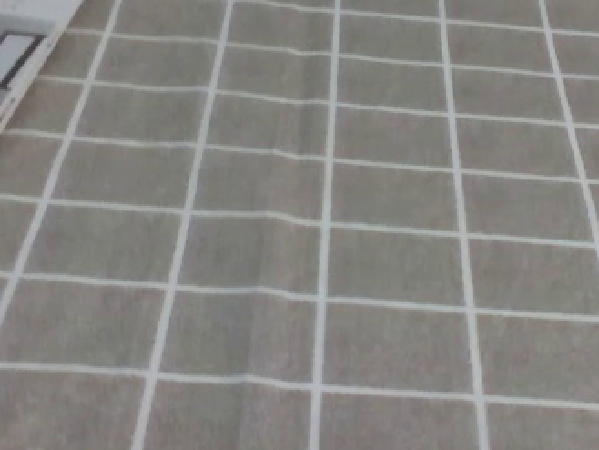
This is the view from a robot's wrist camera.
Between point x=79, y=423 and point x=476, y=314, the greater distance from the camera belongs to point x=476, y=314.
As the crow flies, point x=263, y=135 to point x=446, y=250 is 8.9cm.
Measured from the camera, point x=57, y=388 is 31.6cm away.
